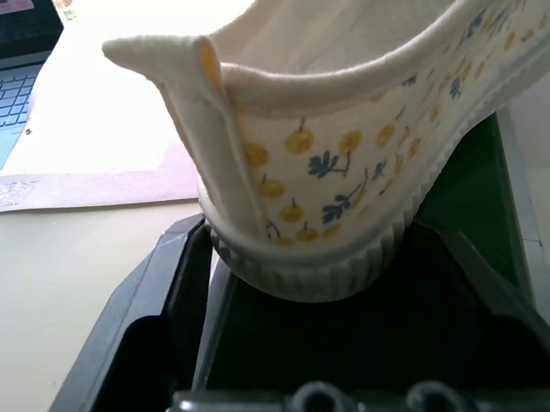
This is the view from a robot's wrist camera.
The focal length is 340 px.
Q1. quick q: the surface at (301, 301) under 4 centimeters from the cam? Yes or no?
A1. No

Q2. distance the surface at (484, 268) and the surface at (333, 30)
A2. Approx. 7.9 centimeters

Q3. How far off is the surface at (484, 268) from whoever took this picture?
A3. Approx. 6.5 centimeters

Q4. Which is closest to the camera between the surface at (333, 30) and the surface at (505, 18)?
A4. The surface at (505, 18)

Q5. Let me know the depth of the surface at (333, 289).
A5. Approx. 7.8 centimeters

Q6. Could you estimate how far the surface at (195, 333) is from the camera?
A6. Approx. 7.4 centimeters

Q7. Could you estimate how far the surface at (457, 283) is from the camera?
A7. Approx. 6.5 centimeters

